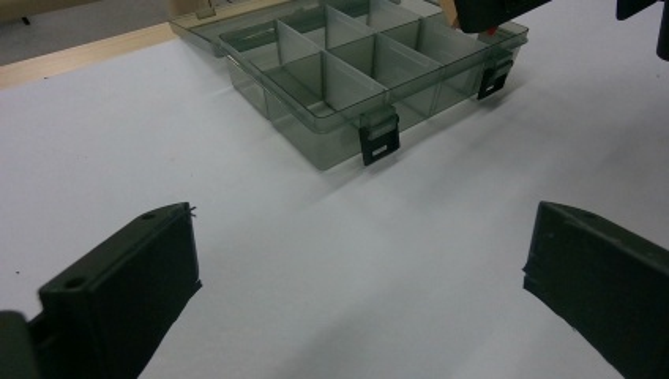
Q1. Work out which of the spot at (474, 291) and the spot at (666, 202) is closer to the camera.
A1. spot at (474, 291)

Q2. How far off is the spot at (253, 111) from whoever took this picture? Report lengths in m.
A2. 0.258

Q3. Depth to the spot at (201, 357), please. Report lengths in m.
A3. 0.143

Q4. I'd like to know the distance between the spot at (193, 68) and the spot at (474, 291). Report lengths in m.
A4. 0.280

Q5. Guess how far the spot at (193, 68) is from the lens. Report lengths in m.
A5. 0.298

Q6. From where this photo was taken, how far away is the spot at (267, 84)? Report lengths in m.
A6. 0.212

Q7. I'd like the distance from the camera to the spot at (458, 119). Report lengths in m.
A7. 0.257

Q8. Tell me how far it is between the spot at (666, 202) and the spot at (267, 84). Report lengths in m.
A8. 0.253

